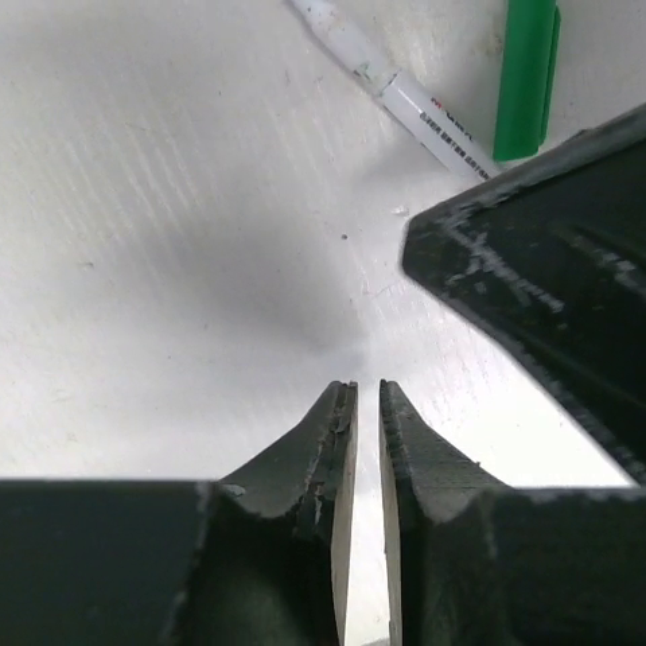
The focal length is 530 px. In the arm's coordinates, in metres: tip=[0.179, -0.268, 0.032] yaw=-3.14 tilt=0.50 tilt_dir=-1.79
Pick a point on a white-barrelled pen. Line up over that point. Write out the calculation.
White-barrelled pen: pixel (407, 100)
Going straight down, the gripper lands at: (360, 364)
Gap right in the picture ≈ 0.011 m
Gap up in the picture ≈ 0.077 m
Picture right, in the arm's axes = (cos(yaw), sin(yaw)) = (cos(-3.14), sin(-3.14)) = (-1.000, -0.002)
Picture up, in the arm's axes = (-sin(yaw), cos(yaw)) = (0.002, -1.000)
Move = gap right · picture right + gap up · picture up = 0.011 · (-1.000, -0.002) + 0.077 · (0.002, -1.000) = (-0.011, -0.077) m
Target = tip + move = (0.179, -0.268) + (-0.011, -0.077) = (0.168, -0.345) m
Length of the move = √((-0.011)² + (-0.077)²) = 0.078 m
Lined up already (within 0.02 m)? 0.078 ≥ 0.02, so no
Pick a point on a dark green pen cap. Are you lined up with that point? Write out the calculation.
Dark green pen cap: pixel (532, 19)
Going straight down, the gripper lands at: (360, 364)
Gap right in the picture ≈ 0.039 m
Gap up in the picture ≈ 0.094 m
Picture right, in the arm's axes = (cos(yaw), sin(yaw)) = (cos(-3.14), sin(-3.14)) = (-1.000, -0.002)
Picture up, in the arm's axes = (-sin(yaw), cos(yaw)) = (0.002, -1.000)
Move = gap right · picture right + gap up · picture up = 0.039 · (-1.000, -0.002) + 0.094 · (0.002, -1.000) = (-0.039, -0.094) m
Target = tip + move = (0.179, -0.268) + (-0.039, -0.094) = (0.140, -0.362) m
Length of the move = √((-0.039)² + (-0.094)²) = 0.102 m
Lined up (within 0.02 m)? 0.102 ≥ 0.02, so no
